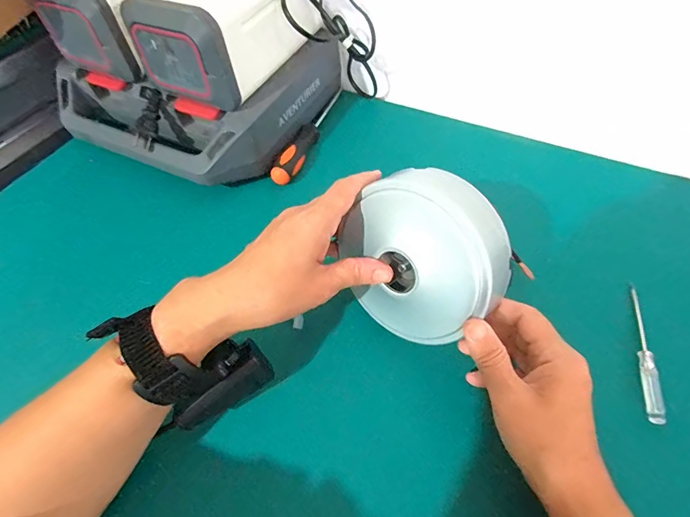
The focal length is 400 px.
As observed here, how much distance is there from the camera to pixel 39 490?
21.8 centimetres

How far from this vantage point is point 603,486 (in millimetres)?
221

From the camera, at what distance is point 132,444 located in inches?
9.65

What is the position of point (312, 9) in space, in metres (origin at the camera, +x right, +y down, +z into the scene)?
(-0.037, -0.281, 0.446)

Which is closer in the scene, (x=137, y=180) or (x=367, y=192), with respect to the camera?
(x=367, y=192)

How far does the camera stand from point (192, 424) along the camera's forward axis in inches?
10.72

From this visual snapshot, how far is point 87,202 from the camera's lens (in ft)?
1.603

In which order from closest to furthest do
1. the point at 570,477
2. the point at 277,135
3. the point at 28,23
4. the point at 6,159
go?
the point at 570,477, the point at 277,135, the point at 28,23, the point at 6,159

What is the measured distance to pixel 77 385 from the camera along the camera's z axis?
0.761 feet

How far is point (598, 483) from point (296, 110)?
1.373 ft

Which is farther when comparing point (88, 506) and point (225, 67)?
point (225, 67)

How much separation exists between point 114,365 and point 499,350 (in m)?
0.234

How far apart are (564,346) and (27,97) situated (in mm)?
671

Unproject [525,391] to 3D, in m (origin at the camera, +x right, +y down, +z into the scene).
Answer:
(0.110, 0.081, 0.242)

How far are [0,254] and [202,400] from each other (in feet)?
1.164

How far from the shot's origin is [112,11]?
38.2 centimetres

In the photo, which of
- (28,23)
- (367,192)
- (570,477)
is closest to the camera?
(570,477)

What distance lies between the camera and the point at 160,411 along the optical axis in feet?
0.824

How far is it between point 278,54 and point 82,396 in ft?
1.192

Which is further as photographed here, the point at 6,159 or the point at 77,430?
the point at 6,159

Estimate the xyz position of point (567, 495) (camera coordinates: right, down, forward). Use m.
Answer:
(0.121, 0.129, 0.216)

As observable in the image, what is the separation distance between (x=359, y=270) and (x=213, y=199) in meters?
0.342

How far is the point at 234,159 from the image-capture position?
1.331 feet
